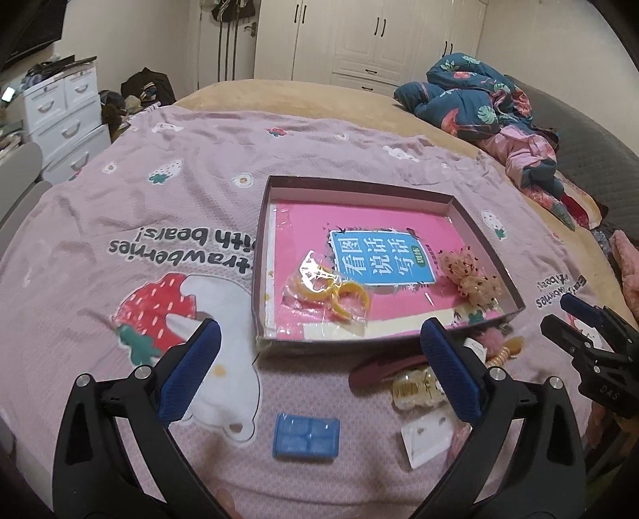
Depth of pixel (351, 221) from the viewer? 33.1 cm.
Tell me the distance from the camera to pixel (413, 266). 28.8 cm.
closer to camera: pixel (252, 54) or pixel (195, 373)? Pixel (195, 373).
Pixel (260, 383) is how far from the camera? 17.0 cm.
What depth does the camera see pixel (309, 97) at? 95.0 cm.
Depth of pixel (209, 210) from the viewer? 29.1 cm.
